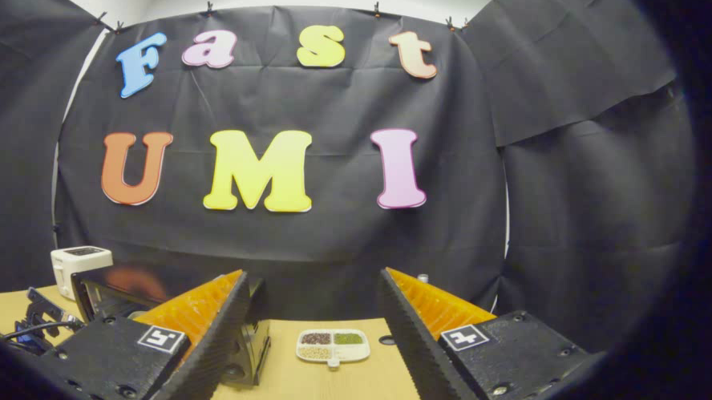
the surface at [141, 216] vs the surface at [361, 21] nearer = the surface at [141, 216]
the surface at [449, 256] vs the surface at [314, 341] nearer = the surface at [314, 341]
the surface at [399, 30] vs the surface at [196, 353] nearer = the surface at [196, 353]
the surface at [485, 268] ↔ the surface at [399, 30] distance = 46.1 inches
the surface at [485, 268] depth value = 34.3 inches
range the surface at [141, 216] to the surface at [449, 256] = 42.1 inches
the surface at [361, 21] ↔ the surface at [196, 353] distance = 48.6 inches
